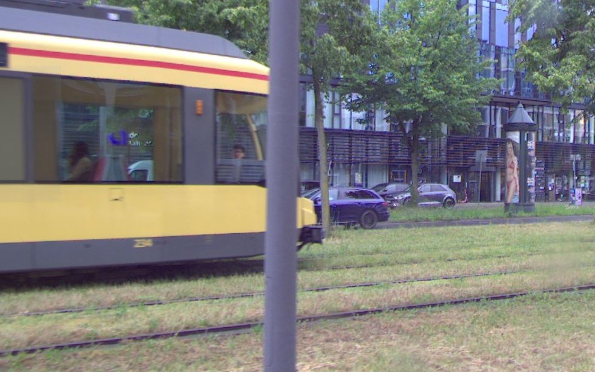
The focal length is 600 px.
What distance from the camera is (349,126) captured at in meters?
42.8

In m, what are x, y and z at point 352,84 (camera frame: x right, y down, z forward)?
(2.68, -4.68, 28.91)

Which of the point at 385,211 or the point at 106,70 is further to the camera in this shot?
the point at 385,211

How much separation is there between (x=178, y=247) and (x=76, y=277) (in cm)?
124

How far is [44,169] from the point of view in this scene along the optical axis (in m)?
7.75

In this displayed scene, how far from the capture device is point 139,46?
321 inches

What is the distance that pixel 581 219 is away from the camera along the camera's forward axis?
18.1m

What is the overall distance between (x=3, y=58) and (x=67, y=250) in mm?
2261

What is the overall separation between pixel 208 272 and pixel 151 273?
760 mm

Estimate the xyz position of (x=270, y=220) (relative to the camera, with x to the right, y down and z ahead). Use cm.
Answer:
(-10, 13, 252)

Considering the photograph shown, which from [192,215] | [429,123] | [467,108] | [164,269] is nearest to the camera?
[192,215]

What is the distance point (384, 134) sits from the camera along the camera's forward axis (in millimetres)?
43985

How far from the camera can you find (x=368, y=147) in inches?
1712

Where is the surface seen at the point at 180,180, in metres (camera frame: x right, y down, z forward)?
(-1.48, -0.07, 8.28)

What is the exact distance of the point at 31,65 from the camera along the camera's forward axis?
7.72 m

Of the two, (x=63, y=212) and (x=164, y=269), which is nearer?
(x=63, y=212)

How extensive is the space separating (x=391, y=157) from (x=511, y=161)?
15.8m

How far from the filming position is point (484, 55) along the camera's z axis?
86.4 ft

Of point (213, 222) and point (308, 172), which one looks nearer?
point (213, 222)

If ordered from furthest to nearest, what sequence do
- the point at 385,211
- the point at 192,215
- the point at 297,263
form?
the point at 385,211, the point at 297,263, the point at 192,215

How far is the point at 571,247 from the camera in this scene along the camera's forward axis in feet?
35.7

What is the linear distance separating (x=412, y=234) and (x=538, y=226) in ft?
14.2

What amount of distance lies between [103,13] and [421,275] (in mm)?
5322
